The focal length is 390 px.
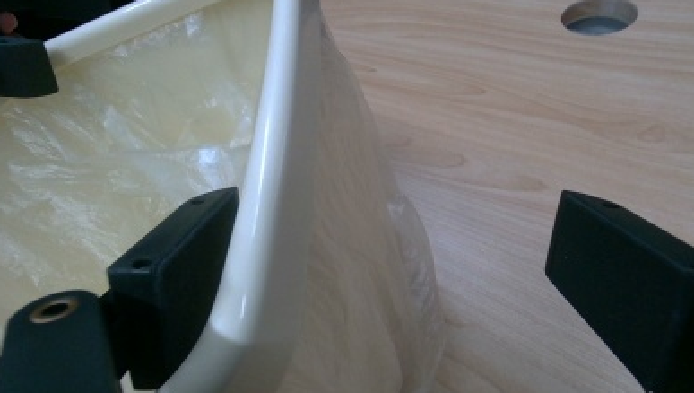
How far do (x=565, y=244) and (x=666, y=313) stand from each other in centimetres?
2.9

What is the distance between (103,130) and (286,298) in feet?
0.568

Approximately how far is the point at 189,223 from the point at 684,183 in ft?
0.781

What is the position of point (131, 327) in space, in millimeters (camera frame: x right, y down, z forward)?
(-35, 21, 64)

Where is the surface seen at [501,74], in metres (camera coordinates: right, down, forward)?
(0.114, -0.090, 0.284)

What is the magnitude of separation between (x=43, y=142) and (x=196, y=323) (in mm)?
169

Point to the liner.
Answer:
[92,167]

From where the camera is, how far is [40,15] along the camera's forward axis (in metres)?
0.232

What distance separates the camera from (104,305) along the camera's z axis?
2.52 inches

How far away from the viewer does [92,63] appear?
17.6 cm

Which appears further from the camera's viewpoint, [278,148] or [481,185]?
[481,185]

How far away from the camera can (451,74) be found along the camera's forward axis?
30.1 cm

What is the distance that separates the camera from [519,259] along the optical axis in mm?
201

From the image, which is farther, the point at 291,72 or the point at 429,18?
the point at 429,18

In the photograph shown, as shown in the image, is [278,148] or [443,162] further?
[443,162]

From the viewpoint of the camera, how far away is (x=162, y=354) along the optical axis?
0.064m

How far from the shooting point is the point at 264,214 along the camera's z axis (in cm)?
6.7

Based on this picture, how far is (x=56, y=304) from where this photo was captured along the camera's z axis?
0.204ft
